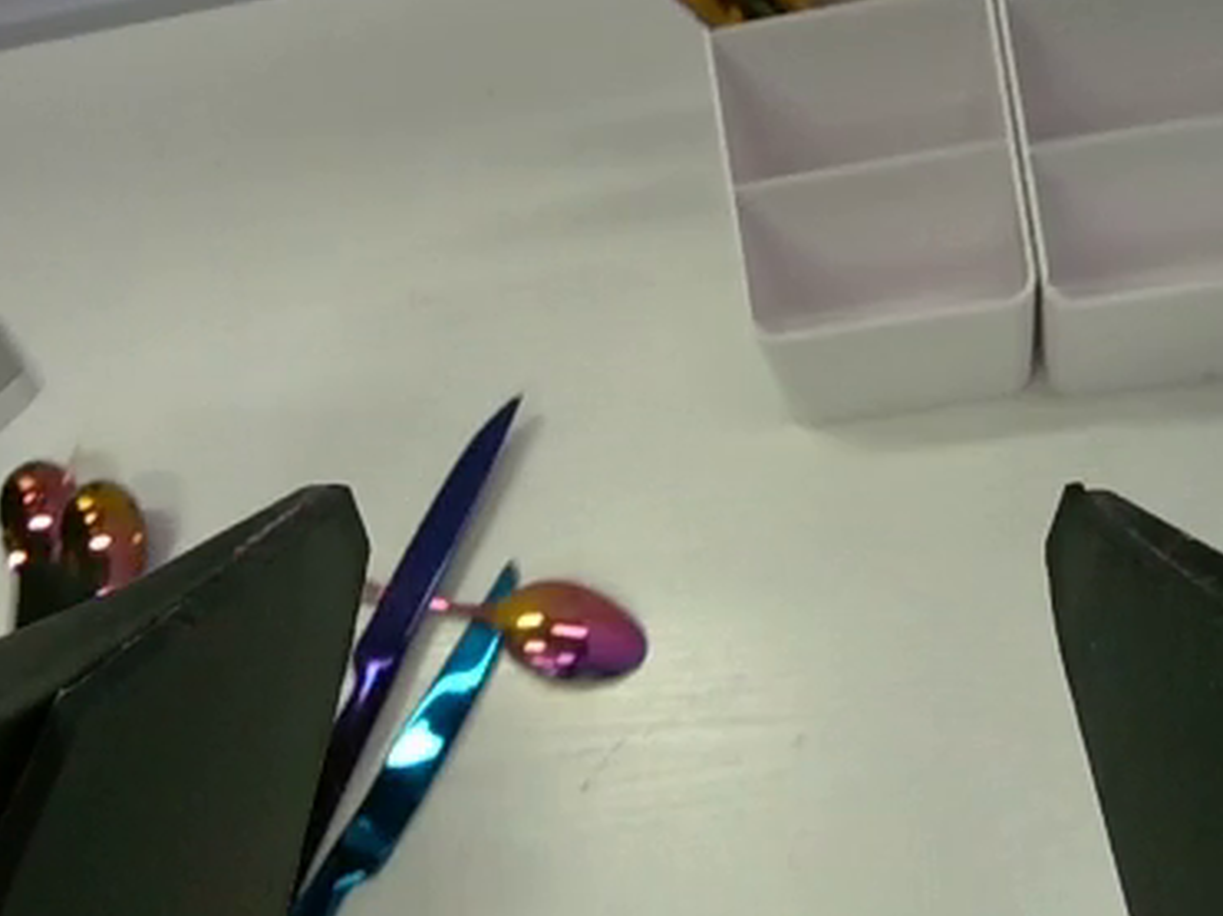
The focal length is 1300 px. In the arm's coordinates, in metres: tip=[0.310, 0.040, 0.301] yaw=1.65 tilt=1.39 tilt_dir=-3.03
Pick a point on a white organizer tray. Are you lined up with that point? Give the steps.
White organizer tray: pixel (865, 126)
Where the gripper would land, going straight down: (911, 877)
Error right in the image ≈ 0.008 m, ignoring height (the point only appears left of the landing spot because of the viewpoint)
Error up in the image ≈ 0.251 m
Image right, in the arm's axes = (cos(yaw), sin(yaw)) = (cos(1.65), sin(1.65)) = (-0.079, 0.997)
Image up, in the arm's axes = (-sin(yaw), cos(yaw)) = (-0.997, -0.079)
Move = error right * image right + error up * image up = 0.008 * (-0.079, 0.997) + 0.251 * (-0.997, -0.079) = (-0.251, -0.012) m
Target = tip + move = (0.310, 0.040) + (-0.251, -0.012) = (0.059, 0.028) m
Distance to move = sqrt((-0.251)^2 + (-0.012)^2) = 0.251 m
Lined up (within 0.02 m)? 0.251 >= 0.02, so no
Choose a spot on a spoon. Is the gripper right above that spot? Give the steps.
Spoon: pixel (558, 627)
Where the gripper would land, going straight down: (911, 877)
Error right in the image ≈ -0.116 m
Error up in the image ≈ 0.084 m
Image right, in the arm's axes = (cos(yaw), sin(yaw)) = (cos(1.65), sin(1.65)) = (-0.079, 0.997)
Image up, in the arm's axes = (-sin(yaw), cos(yaw)) = (-0.997, -0.079)
Move = error right * image right + error up * image up = -0.116 * (-0.079, 0.997) + 0.084 * (-0.997, -0.079) = (-0.075, -0.122) m
Target = tip + move = (0.310, 0.040) + (-0.075, -0.122) = (0.235, -0.082) m
Distance to move = sqrt((-0.075)^2 + (-0.122)^2) = 0.143 m
Lined up (within 0.02 m)? 0.143 >= 0.02, so no
